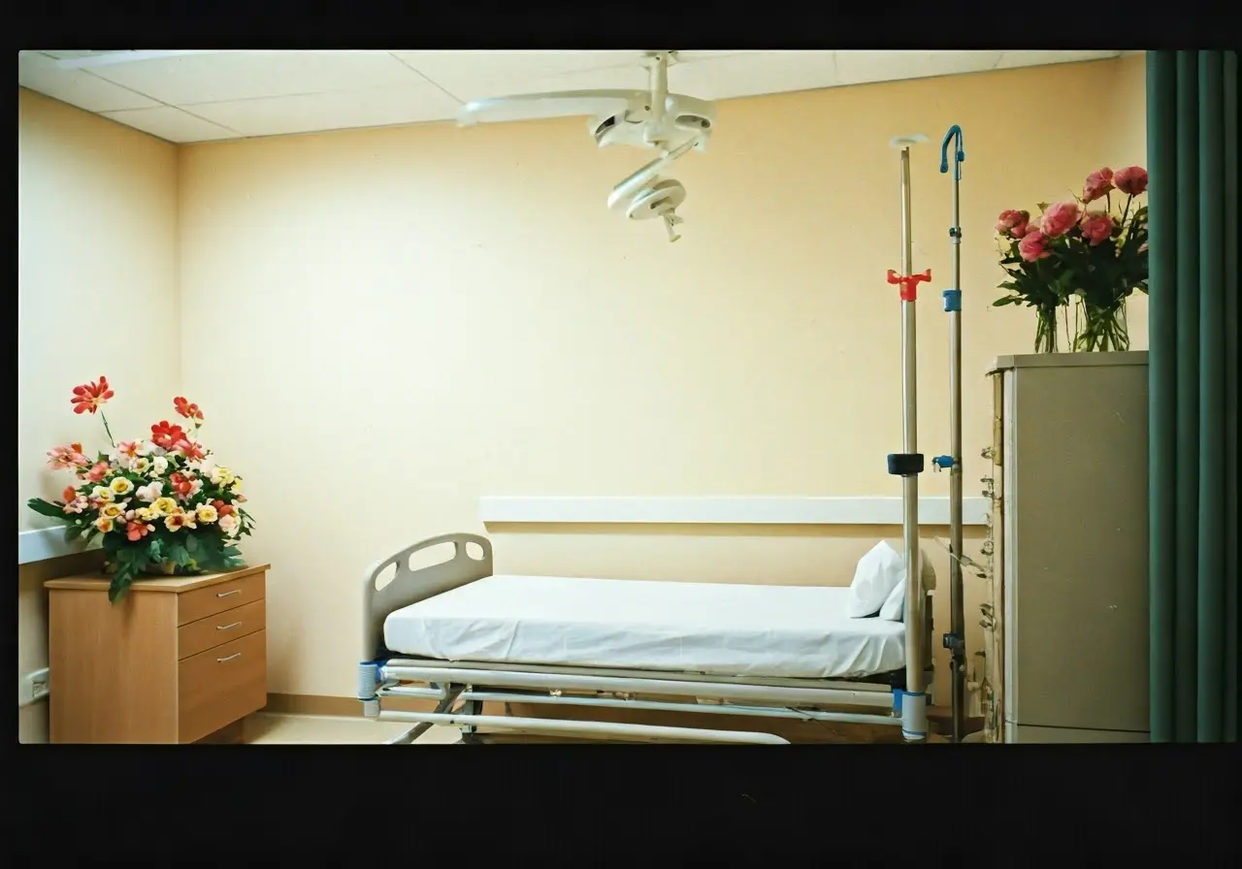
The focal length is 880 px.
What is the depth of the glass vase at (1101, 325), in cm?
227.7
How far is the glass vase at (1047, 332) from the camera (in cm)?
232.2
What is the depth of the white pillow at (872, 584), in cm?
258.4
